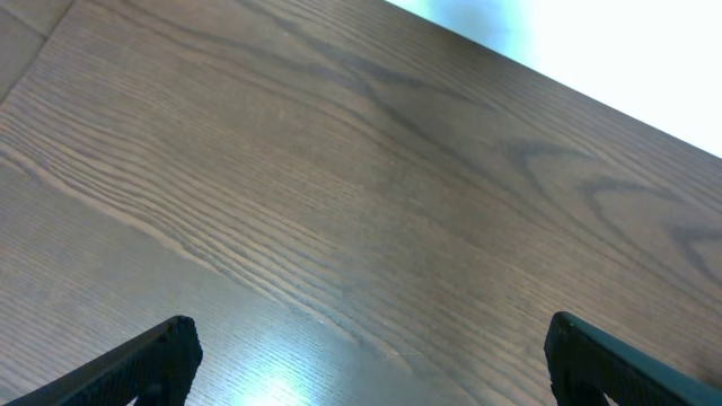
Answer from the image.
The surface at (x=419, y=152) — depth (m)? 0.402
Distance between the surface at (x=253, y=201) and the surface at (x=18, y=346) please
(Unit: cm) 26.7
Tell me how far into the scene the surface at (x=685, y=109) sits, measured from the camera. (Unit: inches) 14.5
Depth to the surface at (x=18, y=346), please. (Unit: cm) 35.8
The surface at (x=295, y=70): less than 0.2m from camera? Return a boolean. false
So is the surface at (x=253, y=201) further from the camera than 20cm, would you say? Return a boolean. true
